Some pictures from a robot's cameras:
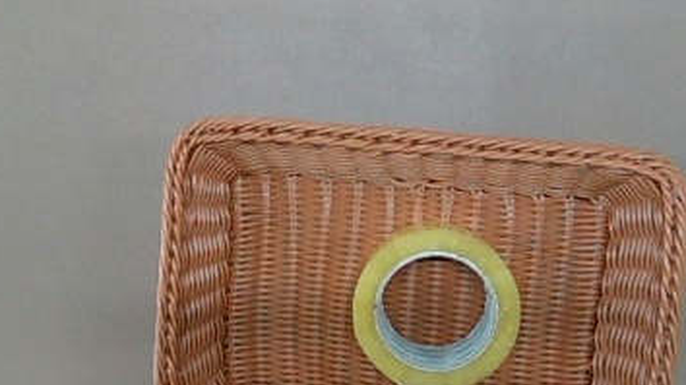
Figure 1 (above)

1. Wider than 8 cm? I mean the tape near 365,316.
Yes
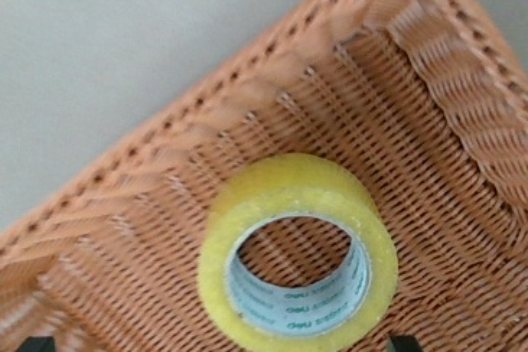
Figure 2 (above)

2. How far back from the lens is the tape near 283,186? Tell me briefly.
Close to 29.8 cm.
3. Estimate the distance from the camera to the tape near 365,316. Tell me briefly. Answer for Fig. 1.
Depth: 50.4 cm.
